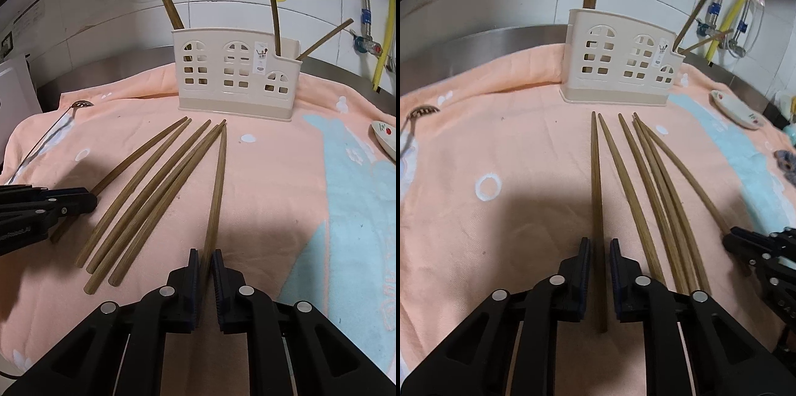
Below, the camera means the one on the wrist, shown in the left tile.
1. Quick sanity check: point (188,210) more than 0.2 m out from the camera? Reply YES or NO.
NO.
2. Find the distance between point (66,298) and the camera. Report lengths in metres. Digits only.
0.103
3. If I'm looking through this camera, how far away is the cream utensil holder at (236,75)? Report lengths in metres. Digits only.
0.232
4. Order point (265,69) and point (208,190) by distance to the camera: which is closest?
point (208,190)
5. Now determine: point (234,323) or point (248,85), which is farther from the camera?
point (248,85)
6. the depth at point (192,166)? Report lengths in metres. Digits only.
0.189
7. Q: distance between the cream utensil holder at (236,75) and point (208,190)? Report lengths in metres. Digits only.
0.189
